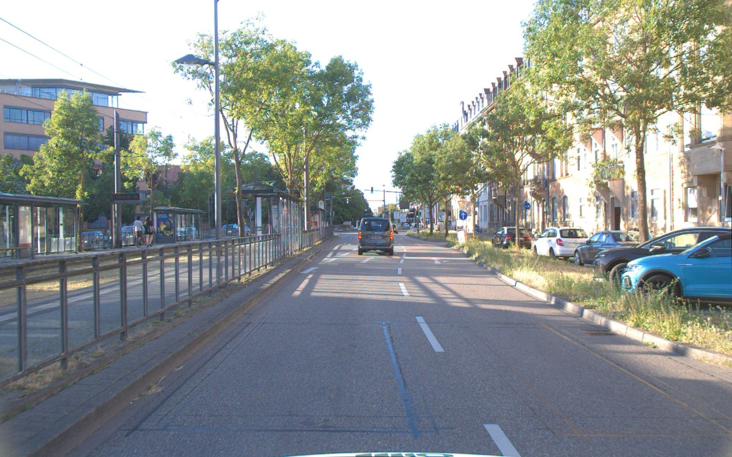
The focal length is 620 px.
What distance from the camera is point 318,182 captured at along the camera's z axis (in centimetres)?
5693

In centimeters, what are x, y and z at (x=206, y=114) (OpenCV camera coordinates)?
(-495, -313, 1837)

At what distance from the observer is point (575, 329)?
9.38 meters

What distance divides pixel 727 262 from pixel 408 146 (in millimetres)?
58284

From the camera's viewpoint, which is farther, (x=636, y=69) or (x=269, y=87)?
(x=269, y=87)

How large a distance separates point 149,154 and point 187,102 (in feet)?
88.4

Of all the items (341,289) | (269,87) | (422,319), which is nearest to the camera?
(422,319)

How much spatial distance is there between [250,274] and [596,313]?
8.48 meters

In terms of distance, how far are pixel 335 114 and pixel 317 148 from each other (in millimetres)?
5337

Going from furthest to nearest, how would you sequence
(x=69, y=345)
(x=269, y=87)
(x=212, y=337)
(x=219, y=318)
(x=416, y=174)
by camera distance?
(x=416, y=174)
(x=269, y=87)
(x=219, y=318)
(x=212, y=337)
(x=69, y=345)

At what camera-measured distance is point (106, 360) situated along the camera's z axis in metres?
5.92

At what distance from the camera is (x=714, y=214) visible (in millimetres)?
29639

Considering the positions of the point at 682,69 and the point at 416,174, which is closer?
the point at 682,69

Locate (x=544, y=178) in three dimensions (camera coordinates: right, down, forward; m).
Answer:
(15.80, -4.01, 56.44)

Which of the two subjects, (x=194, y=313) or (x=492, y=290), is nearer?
(x=194, y=313)

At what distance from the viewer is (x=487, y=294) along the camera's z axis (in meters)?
13.9

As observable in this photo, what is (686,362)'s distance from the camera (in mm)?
7096

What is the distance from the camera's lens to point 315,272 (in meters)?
19.2

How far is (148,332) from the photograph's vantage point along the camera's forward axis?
288 inches

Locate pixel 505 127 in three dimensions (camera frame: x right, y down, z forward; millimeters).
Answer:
(6596, -4610, 30409)

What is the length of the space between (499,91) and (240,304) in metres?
24.7

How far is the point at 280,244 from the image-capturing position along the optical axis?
21.7 metres

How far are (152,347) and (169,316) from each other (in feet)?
5.53
